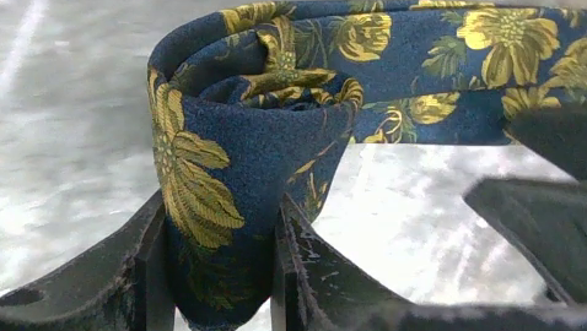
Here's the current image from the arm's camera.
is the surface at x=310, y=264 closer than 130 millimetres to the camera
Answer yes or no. yes
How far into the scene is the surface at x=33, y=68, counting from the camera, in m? It's roughly 0.154 metres from the lens.
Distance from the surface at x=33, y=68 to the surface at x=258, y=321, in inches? My estimate is 5.8 inches.
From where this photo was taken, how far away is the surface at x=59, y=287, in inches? I'd say 3.0 inches.
